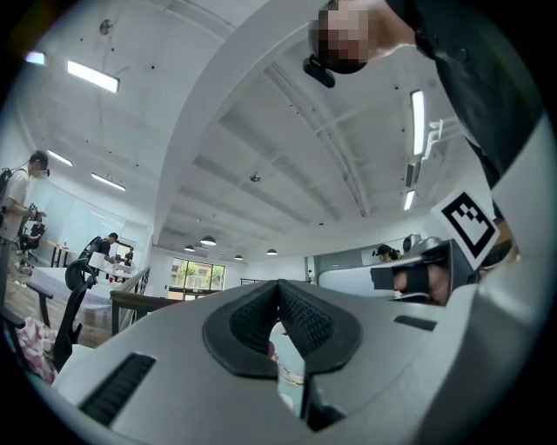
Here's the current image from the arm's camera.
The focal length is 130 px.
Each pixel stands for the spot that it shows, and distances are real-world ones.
As the crow flies, the spot at pixel <273, 161> to the spot at pixel <389, 211> is 430cm.
The distance separating the spot at pixel <227, 181> and the spot at pixel <276, 187> is roughly 121cm.
Seen from the camera, the spot at pixel <186, 271> lies further off than the spot at pixel <276, 187> by about 170cm.
